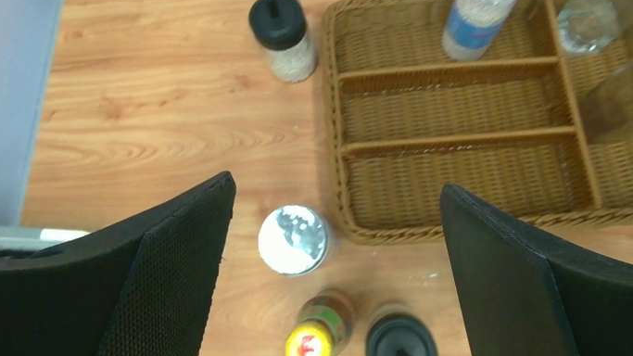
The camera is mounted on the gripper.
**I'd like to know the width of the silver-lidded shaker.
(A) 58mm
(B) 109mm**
A

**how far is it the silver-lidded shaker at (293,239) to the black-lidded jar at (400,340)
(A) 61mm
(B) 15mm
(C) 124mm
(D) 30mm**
C

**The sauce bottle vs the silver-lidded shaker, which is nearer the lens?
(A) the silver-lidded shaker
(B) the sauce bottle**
B

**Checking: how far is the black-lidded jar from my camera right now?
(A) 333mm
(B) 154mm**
A

